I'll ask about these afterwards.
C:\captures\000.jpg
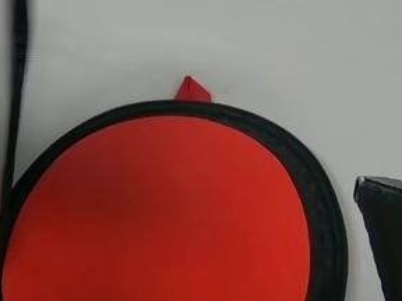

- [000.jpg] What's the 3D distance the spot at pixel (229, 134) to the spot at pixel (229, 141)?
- 5 millimetres
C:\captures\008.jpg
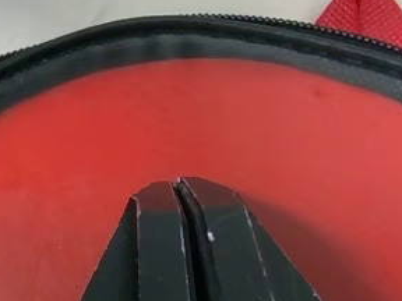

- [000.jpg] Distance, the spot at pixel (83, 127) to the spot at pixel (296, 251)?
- 126 millimetres
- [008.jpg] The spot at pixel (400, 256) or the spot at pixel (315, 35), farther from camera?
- the spot at pixel (315, 35)
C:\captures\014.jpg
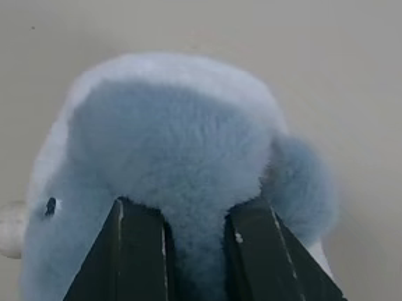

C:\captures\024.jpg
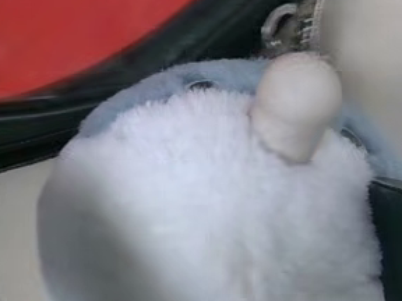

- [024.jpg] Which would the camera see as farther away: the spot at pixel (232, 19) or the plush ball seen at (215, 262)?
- the spot at pixel (232, 19)
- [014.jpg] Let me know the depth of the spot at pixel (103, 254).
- 71 millimetres
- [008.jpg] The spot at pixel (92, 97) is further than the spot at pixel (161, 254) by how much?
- 45 millimetres
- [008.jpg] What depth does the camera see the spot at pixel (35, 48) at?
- 121 millimetres
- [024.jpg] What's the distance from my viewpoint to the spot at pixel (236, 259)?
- 93 millimetres
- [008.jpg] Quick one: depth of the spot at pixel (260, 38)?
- 130 millimetres
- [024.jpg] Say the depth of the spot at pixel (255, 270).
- 93 millimetres
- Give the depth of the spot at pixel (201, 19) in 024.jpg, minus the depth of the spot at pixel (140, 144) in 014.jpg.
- 57 millimetres
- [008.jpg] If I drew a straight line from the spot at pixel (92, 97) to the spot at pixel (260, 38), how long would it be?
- 41 millimetres
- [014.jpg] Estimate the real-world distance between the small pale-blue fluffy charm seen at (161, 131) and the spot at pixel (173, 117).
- 3 millimetres
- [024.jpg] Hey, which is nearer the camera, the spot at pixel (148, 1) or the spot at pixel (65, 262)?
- the spot at pixel (65, 262)
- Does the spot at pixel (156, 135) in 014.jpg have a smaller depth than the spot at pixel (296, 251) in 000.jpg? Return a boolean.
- true
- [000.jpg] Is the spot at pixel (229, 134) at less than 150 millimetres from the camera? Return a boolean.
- false
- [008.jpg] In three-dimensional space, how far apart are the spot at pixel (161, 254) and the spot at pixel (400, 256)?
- 53 millimetres
